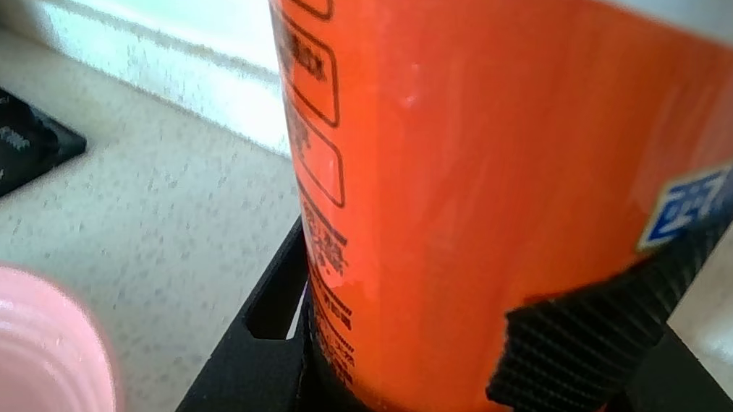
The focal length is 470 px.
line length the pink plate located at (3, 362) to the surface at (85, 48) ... 27.6 cm
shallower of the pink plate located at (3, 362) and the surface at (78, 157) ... The pink plate located at (3, 362)
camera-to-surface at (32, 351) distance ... 16.6 cm
